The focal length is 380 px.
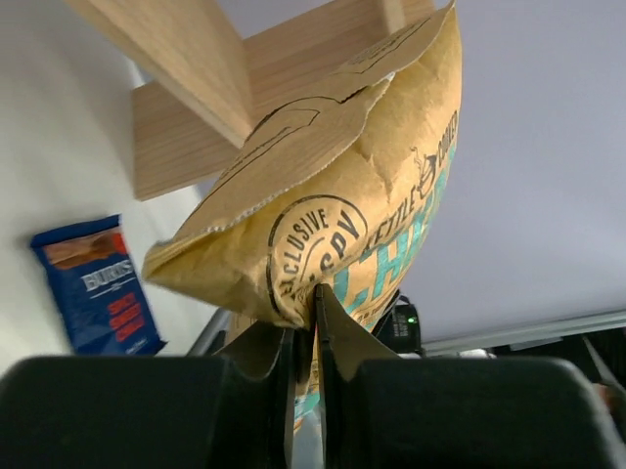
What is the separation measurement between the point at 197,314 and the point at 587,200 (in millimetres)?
731

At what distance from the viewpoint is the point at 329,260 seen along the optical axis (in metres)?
0.11

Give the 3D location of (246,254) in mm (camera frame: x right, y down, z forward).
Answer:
(-16, 4, 90)

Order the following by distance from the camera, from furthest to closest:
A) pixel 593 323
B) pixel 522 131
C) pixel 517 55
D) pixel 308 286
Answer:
1. pixel 593 323
2. pixel 522 131
3. pixel 517 55
4. pixel 308 286

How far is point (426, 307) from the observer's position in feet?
2.79

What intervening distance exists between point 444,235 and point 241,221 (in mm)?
734

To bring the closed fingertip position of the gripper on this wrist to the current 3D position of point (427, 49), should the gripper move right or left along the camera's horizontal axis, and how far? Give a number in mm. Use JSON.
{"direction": "right", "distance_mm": 43}

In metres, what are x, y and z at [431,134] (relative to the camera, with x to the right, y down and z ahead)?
(0.044, -0.039, 0.142)

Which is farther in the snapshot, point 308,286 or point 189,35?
point 189,35

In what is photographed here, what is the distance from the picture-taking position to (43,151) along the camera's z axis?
0.45 meters

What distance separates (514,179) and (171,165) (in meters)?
0.60

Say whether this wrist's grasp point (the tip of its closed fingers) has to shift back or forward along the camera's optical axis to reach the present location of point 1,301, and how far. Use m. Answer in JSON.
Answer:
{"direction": "forward", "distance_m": 0.214}

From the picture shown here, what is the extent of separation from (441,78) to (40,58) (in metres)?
0.54

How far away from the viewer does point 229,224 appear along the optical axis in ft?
0.29

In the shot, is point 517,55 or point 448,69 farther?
point 517,55

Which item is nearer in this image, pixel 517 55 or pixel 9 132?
pixel 9 132

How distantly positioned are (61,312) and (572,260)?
855mm

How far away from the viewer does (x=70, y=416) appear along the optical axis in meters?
0.03

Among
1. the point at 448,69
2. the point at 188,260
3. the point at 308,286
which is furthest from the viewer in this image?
the point at 448,69

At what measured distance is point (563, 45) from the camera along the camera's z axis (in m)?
0.60

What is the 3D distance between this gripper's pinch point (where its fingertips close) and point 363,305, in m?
0.02

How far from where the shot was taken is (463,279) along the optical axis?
2.645 ft

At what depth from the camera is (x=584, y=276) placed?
756 mm

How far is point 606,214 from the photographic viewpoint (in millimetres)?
697

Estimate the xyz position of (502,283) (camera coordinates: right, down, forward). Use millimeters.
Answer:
(393, 96, 794)

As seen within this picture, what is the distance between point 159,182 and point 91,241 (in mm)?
151

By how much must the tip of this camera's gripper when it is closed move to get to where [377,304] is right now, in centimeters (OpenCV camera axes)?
(2.9, 1.0, 1.8)
